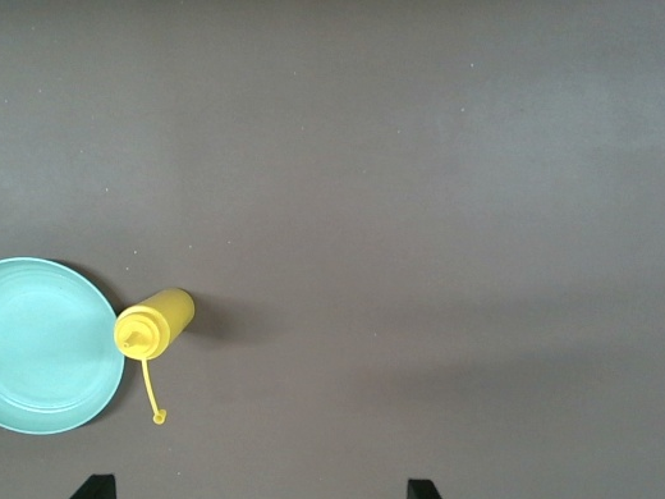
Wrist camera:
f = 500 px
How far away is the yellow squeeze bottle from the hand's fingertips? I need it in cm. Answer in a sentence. I estimate 27.6 cm.
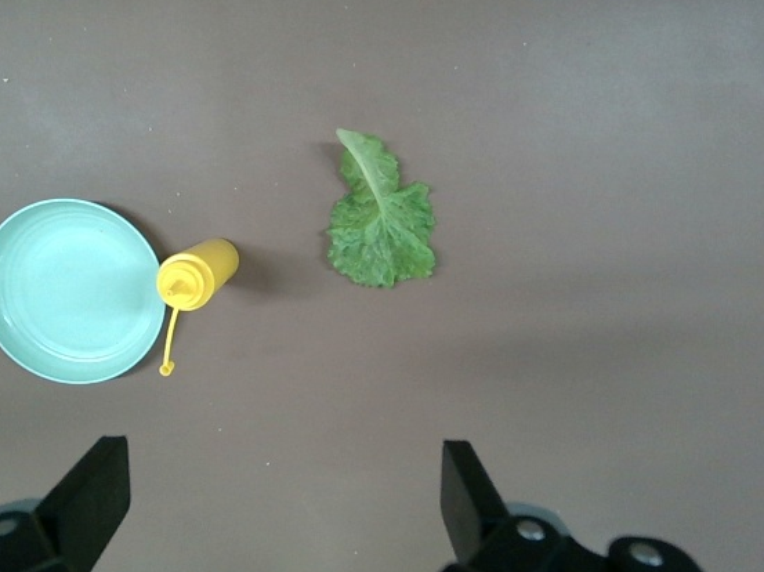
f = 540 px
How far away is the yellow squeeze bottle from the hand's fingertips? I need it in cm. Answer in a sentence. I estimate 27.9 cm.
